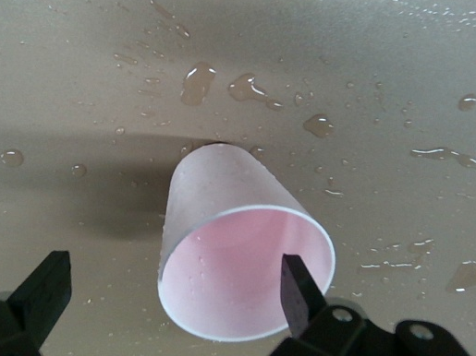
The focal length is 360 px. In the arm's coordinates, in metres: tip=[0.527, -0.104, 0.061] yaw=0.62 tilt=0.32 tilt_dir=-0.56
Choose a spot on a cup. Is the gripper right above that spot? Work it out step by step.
Cup: pixel (207, 282)
Going straight down, the gripper lands at: (176, 272)
Offset right in the image ≈ 0.017 m
Offset up in the image ≈ -0.026 m
Image right, in the arm's axes = (cos(yaw), sin(yaw)) = (cos(0.62), sin(0.62)) = (0.814, 0.581)
Image up, in the arm's axes = (-sin(yaw), cos(yaw)) = (-0.581, 0.814)
Move = offset right * image right + offset up * image up = 0.017 * (0.814, 0.581) + (-0.026) * (-0.581, 0.814) = (0.029, -0.011) m
New position = tip + move = (0.527, -0.104) + (0.029, -0.011) = (0.556, -0.115) m
Distance to move = sqrt(0.029^2 + (-0.011)^2) = 0.031 m
Lined up (within 0.02 m)? 0.031 >= 0.02, so no
